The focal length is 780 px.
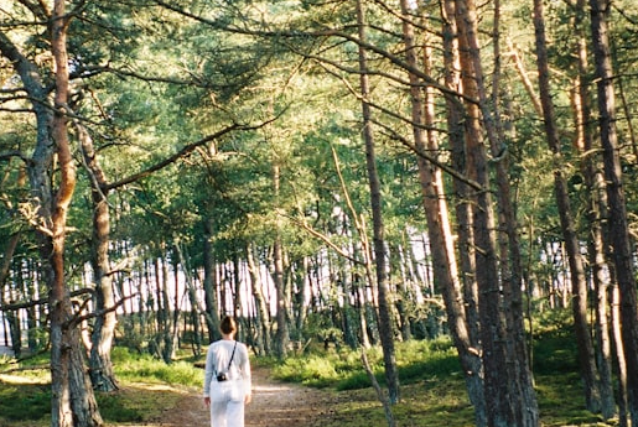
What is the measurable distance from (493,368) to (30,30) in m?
11.4

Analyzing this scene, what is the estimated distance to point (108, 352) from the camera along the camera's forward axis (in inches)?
783

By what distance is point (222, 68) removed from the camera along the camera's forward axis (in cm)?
1203

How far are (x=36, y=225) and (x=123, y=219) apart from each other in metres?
23.7

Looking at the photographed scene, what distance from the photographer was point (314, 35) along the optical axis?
9.31 meters

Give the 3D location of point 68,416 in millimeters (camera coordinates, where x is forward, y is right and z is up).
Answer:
(13493, -4401, -3573)

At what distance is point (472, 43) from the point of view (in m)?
9.58

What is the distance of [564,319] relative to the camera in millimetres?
23250

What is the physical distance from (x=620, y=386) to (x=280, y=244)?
20.2 meters

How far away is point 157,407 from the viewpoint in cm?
1857

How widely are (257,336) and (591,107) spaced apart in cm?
3571

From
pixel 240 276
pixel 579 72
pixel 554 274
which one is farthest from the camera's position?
pixel 240 276

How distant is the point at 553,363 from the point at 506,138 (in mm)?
11056

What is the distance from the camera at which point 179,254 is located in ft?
143

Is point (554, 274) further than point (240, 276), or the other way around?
point (240, 276)

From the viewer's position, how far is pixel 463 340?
13048 mm

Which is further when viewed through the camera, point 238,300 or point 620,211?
point 238,300

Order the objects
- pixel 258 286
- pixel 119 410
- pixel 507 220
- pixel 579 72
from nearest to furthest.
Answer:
pixel 507 220
pixel 579 72
pixel 119 410
pixel 258 286

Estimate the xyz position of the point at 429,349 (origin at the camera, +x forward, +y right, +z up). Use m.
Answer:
(27.30, 3.64, -4.58)

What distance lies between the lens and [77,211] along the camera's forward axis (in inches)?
1303

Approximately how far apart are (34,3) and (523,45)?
1268 centimetres

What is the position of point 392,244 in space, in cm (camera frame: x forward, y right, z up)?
(3730, 332, -141)
